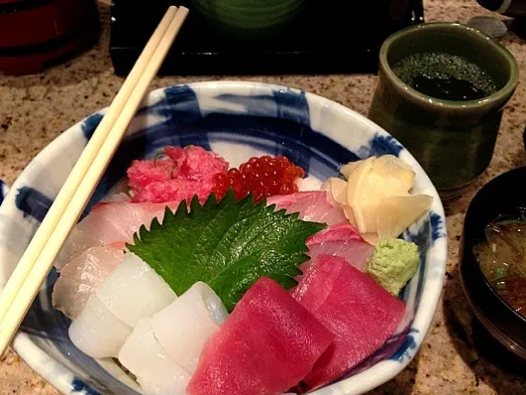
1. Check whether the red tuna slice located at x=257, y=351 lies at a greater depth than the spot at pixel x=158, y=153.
no
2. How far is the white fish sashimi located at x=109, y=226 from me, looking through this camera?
around 36.8 centimetres
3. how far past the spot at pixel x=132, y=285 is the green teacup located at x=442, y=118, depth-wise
around 6.5 centimetres
